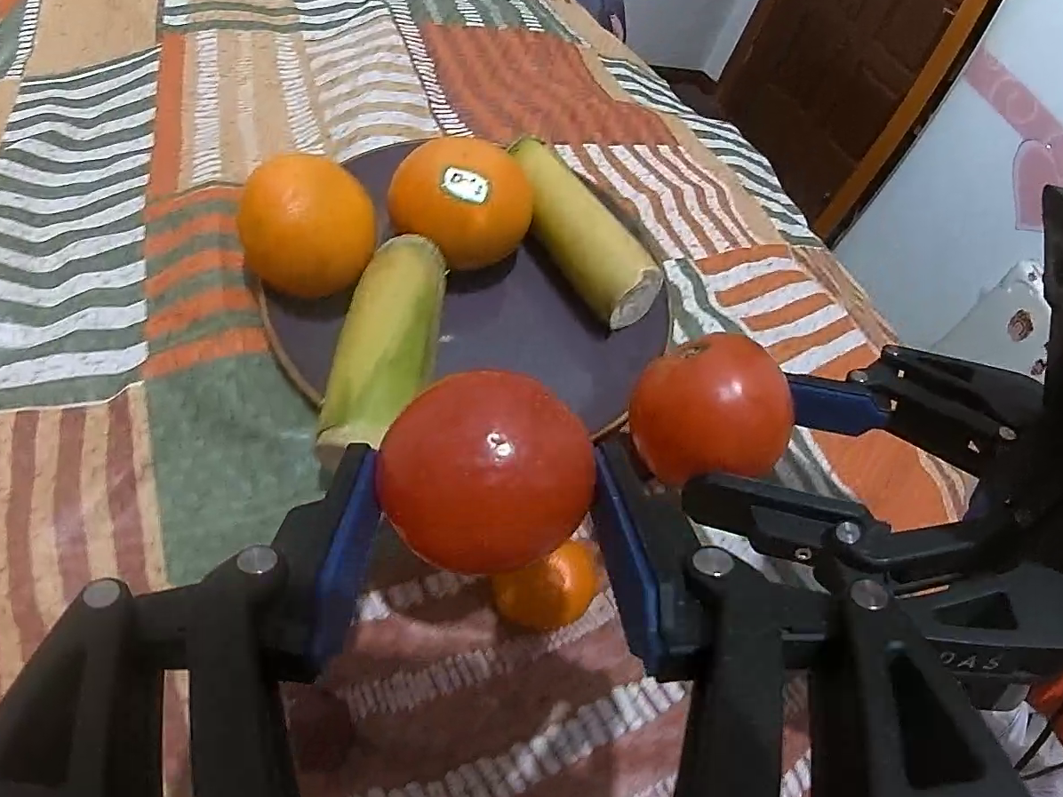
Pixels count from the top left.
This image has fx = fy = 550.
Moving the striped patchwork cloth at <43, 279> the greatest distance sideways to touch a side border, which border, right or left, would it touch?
Right
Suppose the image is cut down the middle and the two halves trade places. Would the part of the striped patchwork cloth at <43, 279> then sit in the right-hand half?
Yes
